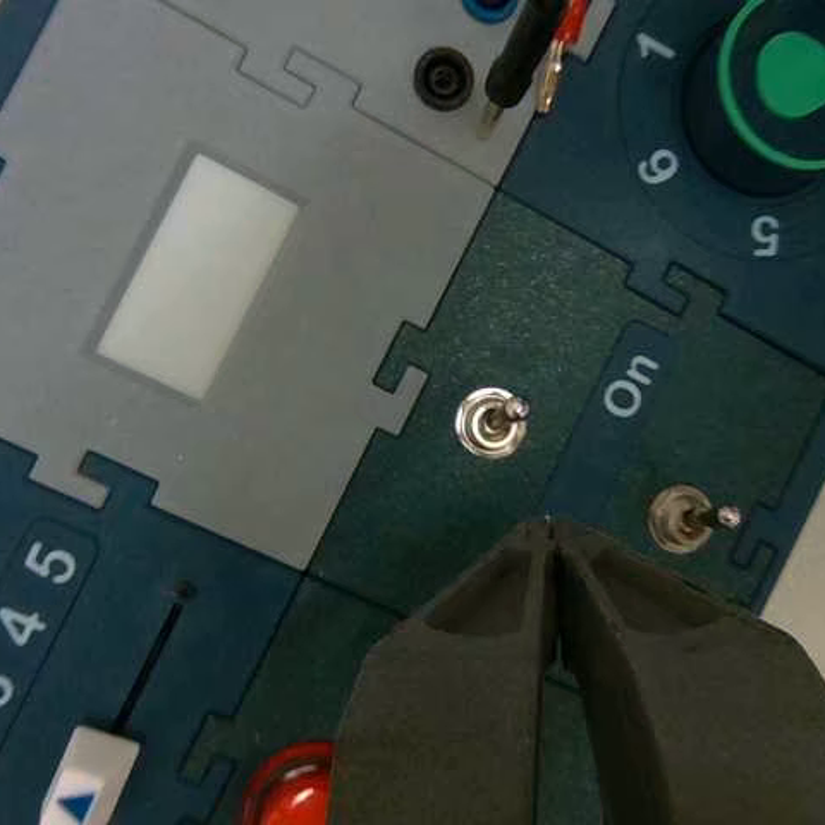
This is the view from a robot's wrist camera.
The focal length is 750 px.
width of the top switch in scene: 0.017 m
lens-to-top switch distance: 0.176 m
